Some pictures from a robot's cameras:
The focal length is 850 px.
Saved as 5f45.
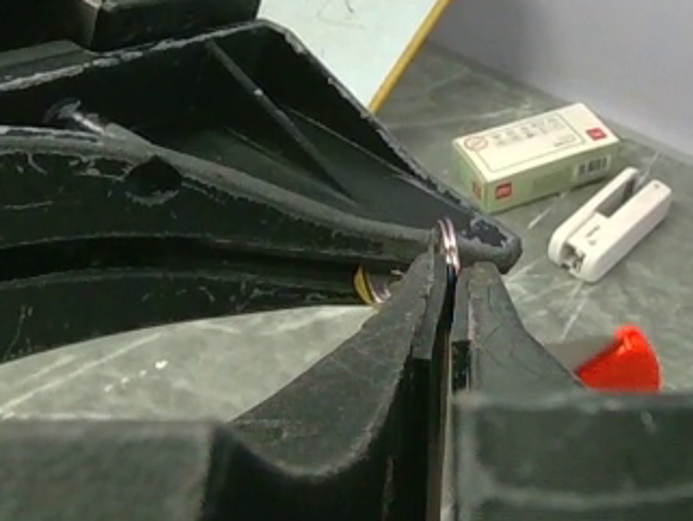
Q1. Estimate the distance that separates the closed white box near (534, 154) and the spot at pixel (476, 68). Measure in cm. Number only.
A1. 18.5

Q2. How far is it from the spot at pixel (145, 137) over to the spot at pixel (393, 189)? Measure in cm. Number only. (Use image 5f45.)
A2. 5.2

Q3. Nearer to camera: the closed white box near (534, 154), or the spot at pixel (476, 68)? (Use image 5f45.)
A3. closed white box near (534, 154)

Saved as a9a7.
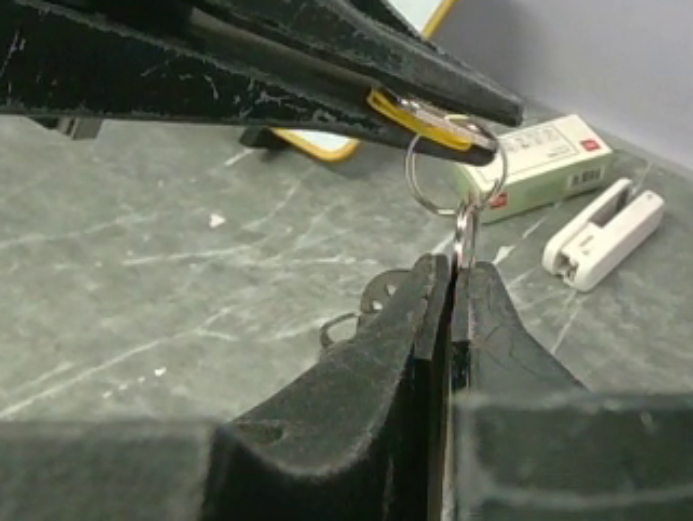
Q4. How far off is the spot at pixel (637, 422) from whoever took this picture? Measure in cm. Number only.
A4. 3.3

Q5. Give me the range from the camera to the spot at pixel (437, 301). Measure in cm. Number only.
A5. 12.0

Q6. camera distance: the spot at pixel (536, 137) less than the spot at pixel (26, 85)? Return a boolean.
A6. False

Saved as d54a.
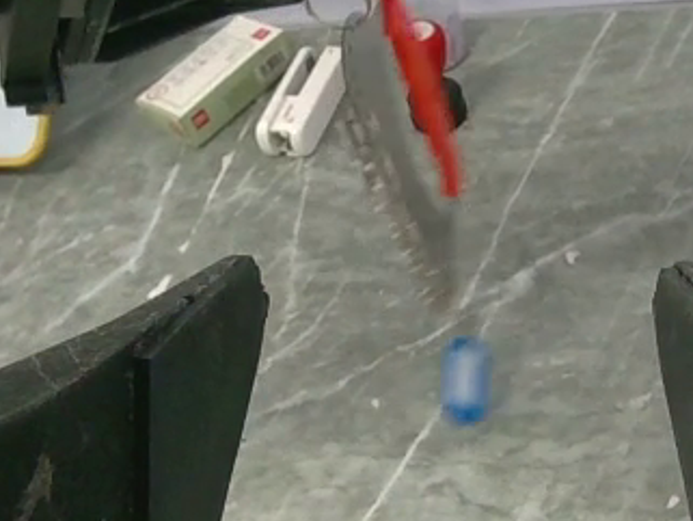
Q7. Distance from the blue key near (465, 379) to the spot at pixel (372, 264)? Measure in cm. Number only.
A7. 12.5

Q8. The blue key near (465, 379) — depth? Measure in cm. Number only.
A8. 43.1

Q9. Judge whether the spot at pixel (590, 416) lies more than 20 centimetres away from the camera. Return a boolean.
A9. True

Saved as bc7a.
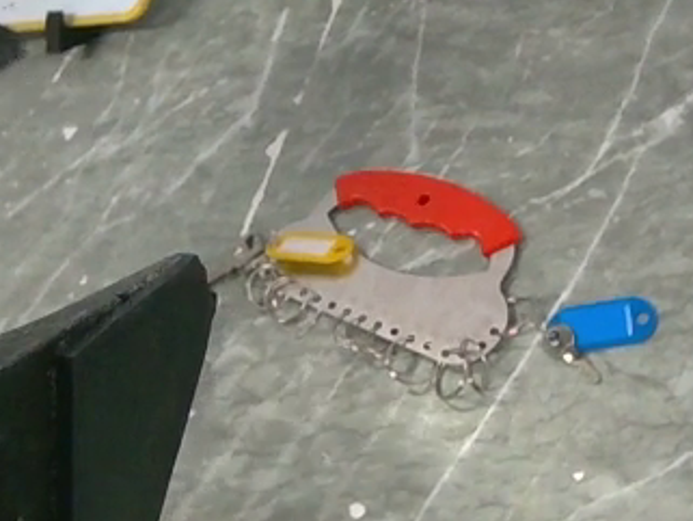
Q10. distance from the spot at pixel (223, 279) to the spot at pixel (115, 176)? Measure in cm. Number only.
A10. 13.4

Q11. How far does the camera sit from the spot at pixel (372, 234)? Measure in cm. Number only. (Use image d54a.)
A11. 55.0

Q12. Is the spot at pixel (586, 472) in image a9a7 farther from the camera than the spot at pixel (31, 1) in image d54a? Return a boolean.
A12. False

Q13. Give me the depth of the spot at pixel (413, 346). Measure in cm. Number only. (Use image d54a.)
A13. 48.4

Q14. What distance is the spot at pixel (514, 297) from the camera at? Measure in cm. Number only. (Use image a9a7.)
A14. 56.2

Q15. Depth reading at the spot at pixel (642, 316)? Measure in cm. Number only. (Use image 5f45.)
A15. 53.0

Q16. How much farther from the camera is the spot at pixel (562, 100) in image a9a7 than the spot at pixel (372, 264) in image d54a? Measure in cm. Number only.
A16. 20.2

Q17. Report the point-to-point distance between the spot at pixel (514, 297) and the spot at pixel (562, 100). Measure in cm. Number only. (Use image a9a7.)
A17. 25.3

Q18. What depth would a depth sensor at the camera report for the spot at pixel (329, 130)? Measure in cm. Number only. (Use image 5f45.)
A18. 19.8

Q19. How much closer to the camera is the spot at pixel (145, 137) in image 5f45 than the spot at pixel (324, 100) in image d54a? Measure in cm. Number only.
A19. 44.8

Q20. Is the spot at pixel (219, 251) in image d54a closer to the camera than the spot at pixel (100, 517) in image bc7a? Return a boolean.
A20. False

